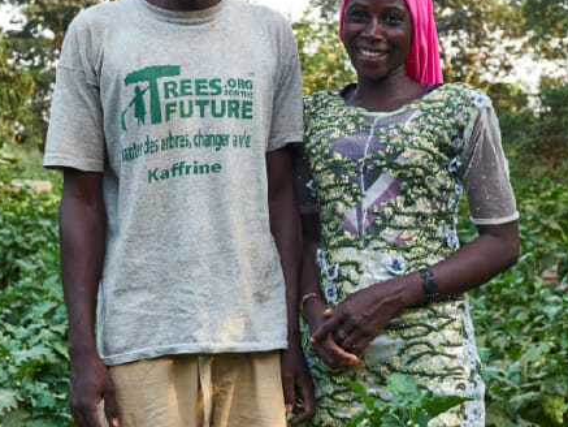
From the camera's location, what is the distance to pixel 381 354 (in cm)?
218

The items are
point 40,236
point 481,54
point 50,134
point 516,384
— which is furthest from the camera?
point 481,54

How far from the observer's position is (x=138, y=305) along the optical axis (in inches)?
86.7

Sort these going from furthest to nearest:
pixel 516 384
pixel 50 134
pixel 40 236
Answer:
pixel 40 236, pixel 516 384, pixel 50 134

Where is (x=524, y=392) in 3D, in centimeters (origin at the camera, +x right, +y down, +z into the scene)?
(84, 62, 379)

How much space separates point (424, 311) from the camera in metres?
2.18

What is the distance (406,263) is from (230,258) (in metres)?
0.36

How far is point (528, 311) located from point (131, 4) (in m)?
3.52

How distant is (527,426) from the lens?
11.8ft

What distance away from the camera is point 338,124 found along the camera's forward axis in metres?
2.26

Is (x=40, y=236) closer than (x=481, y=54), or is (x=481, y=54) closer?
(x=40, y=236)

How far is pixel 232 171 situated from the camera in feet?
7.23

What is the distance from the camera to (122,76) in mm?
2180

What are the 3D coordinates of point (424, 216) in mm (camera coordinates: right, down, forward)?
(289, 6, 2216)

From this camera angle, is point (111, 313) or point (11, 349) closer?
point (111, 313)

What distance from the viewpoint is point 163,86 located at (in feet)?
7.12

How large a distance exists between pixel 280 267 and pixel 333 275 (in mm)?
129

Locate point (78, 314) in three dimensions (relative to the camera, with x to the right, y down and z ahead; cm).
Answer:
(-43, 21, 221)

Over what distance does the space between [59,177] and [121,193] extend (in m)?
16.3

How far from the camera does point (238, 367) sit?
2.28 m

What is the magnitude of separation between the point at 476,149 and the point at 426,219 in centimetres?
18

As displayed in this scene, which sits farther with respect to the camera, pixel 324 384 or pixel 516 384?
pixel 516 384

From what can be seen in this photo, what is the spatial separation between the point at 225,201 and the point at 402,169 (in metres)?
0.37
